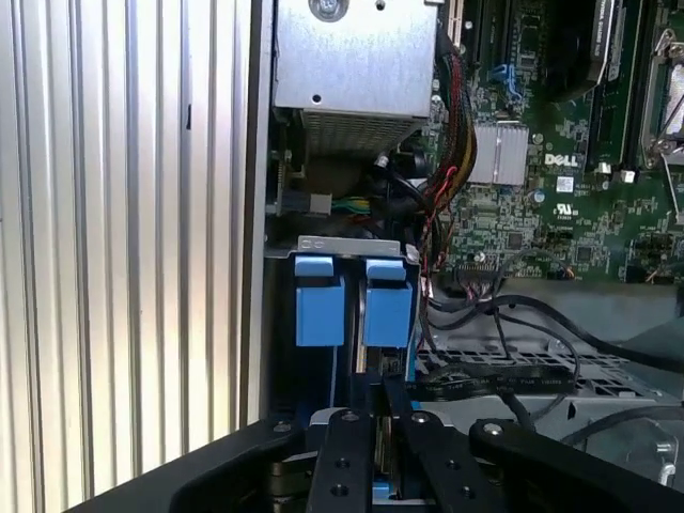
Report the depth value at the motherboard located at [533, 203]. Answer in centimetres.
Approximately 32.3 centimetres.
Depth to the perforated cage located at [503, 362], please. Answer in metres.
Approximately 0.315 metres.
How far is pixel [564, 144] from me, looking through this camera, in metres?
Approximately 0.320 metres.
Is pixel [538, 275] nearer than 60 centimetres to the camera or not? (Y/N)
Y.
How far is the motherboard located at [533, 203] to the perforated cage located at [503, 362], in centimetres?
Approximately 12.3 centimetres.
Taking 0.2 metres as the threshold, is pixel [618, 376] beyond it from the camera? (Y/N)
Y.
